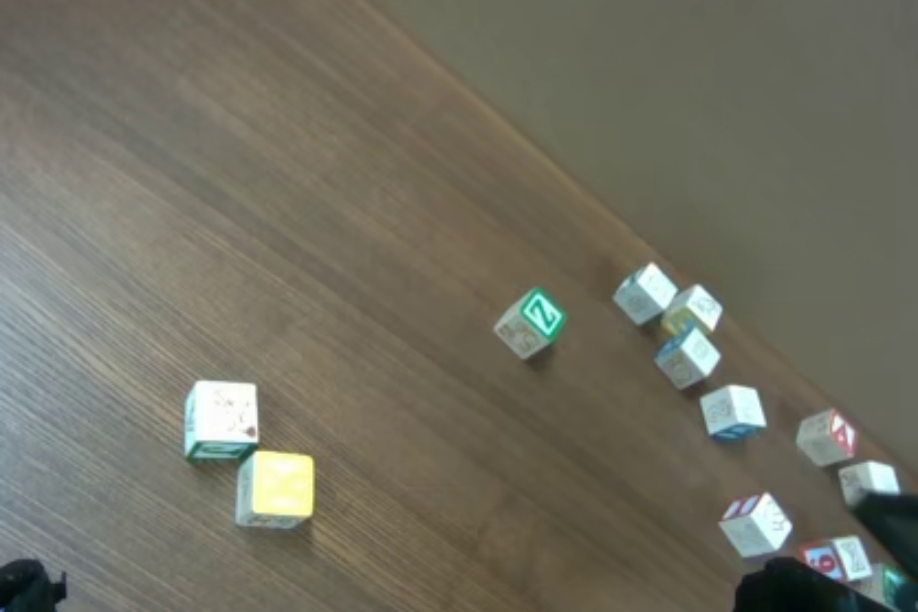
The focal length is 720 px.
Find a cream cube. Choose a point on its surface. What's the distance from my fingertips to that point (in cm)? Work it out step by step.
Where the fingertips would meet: pixel (401, 599), depth: about 9.5 cm
Cream cube: pixel (756, 525), depth: about 47.8 cm
Forward = object depth - fingertip depth = 47.8 - 9.5 = 38.3 cm
Right of the fingertips: about 23.5 cm
Down from the fingertips: about 8.6 cm
Straight-line distance = sqrt(forward^2 + right^2 + down^2) = sqrt(38.3^2 + 23.5^2 + 8.6^2) = 45.8 cm
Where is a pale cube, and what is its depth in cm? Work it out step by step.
Pixel: (219, 414)
Edges: (186, 420), (256, 420)
Span in pixels = 256 - 186 = 70 px
Real span: about 3.3 cm
Distance = focal length * real span / span in pixels = 720 * 3.3 / 70 = 33.9 cm
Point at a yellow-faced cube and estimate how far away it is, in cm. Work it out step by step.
Pixel: (278, 474)
Edges: (238, 489), (313, 489)
Span in pixels = 313 - 238 = 75 px
Real span: about 3.6 cm
Distance = focal length * real span / span in pixels = 720 * 3.6 / 75 = 34.6 cm
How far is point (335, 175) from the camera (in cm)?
47.8
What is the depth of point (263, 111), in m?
0.472
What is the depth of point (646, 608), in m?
0.442
